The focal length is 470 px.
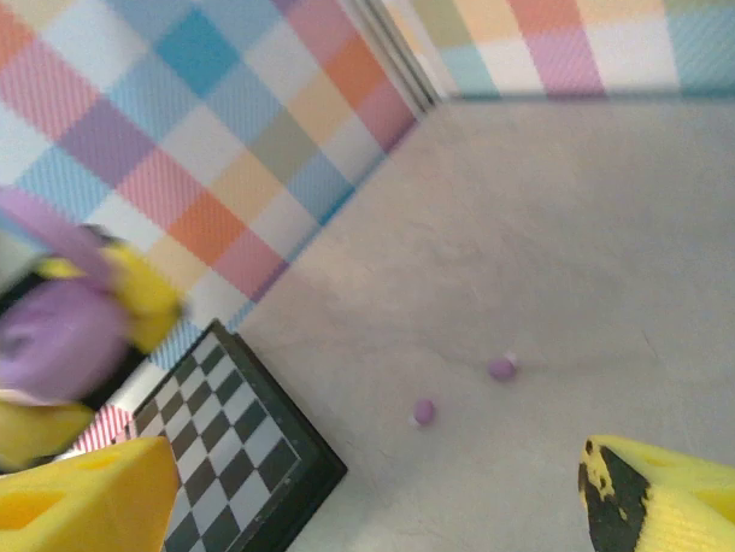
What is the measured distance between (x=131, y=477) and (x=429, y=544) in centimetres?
33.2

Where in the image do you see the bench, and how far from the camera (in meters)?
(616, 233), 0.423 meters

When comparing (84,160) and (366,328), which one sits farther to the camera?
(84,160)

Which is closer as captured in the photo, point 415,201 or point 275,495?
point 275,495

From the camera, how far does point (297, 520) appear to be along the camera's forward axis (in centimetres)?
42.1

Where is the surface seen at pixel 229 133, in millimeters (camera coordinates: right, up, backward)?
(-205, 212, -705)

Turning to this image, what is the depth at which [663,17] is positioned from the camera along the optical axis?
0.449 m

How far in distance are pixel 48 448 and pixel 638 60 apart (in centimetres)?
59.8

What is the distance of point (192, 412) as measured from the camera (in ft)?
1.910

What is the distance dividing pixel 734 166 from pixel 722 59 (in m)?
0.122

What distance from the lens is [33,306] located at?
16.1 centimetres

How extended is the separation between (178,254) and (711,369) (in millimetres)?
663

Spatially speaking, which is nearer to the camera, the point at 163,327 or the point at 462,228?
the point at 163,327

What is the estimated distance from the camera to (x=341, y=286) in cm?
63.3

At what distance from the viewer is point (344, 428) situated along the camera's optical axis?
47.3 cm

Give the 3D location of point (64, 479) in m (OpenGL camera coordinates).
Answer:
(-0.047, -0.031, -0.072)

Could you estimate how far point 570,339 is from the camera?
0.386m

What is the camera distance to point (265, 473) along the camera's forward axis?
17.33 inches
